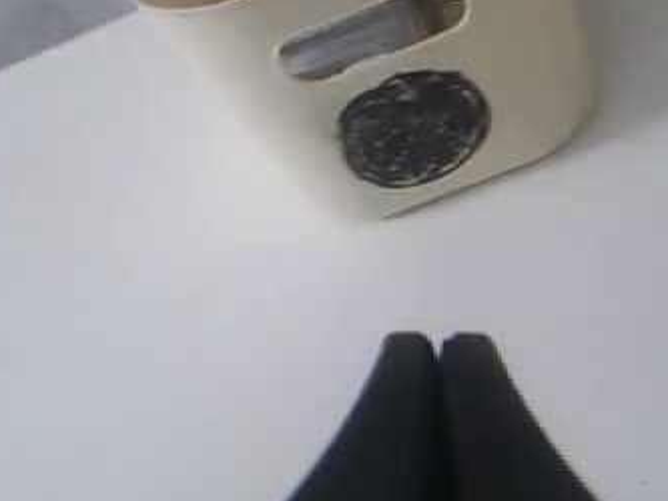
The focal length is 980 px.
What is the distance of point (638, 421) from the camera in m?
0.342

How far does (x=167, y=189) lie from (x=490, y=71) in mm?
226

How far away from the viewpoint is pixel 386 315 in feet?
1.396

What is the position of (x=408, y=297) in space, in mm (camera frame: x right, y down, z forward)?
(32, 20, 427)

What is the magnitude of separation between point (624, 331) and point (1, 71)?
0.541 metres

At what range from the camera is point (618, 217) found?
1.331 ft

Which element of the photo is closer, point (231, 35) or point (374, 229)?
point (231, 35)

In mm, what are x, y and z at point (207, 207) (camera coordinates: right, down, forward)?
(-67, -23, 532)

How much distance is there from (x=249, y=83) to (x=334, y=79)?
3.3 cm

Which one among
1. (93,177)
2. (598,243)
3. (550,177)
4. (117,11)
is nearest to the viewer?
(598,243)

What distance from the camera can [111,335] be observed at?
1.622ft

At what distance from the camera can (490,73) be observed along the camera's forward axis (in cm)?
40.1

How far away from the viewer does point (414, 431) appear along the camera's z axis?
93mm

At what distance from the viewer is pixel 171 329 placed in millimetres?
478

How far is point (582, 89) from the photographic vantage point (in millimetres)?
439

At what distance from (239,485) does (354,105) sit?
156 mm

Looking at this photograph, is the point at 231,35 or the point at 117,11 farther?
the point at 117,11

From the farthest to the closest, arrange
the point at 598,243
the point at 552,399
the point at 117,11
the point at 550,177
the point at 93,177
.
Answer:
the point at 117,11
the point at 93,177
the point at 550,177
the point at 598,243
the point at 552,399

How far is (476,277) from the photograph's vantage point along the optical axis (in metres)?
0.418

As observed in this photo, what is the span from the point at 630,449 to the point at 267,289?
0.193m

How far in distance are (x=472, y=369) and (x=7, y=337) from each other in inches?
18.08

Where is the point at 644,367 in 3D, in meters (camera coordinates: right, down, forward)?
(0.112, 0.042, 0.355)

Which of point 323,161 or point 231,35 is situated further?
point 323,161
